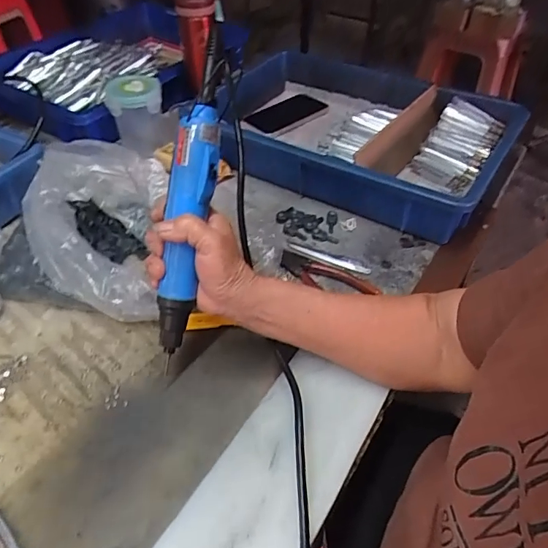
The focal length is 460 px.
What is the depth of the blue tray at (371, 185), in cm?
67.7
